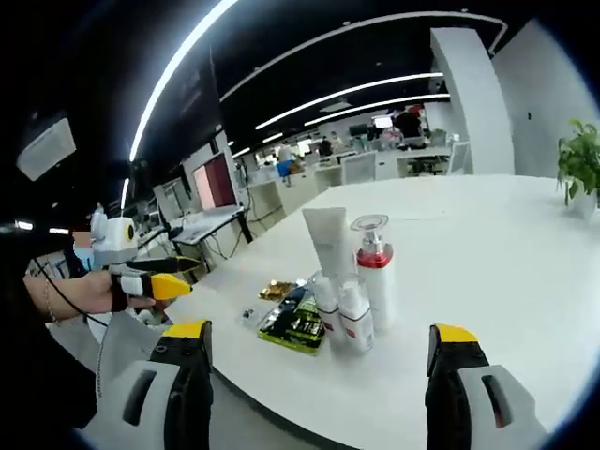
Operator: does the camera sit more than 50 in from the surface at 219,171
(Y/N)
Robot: N
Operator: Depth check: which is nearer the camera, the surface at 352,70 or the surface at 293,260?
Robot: The surface at 293,260
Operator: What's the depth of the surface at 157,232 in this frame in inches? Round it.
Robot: 45 in
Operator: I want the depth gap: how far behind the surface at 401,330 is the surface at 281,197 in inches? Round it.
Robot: 116 in
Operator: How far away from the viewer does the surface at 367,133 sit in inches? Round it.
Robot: 194 in
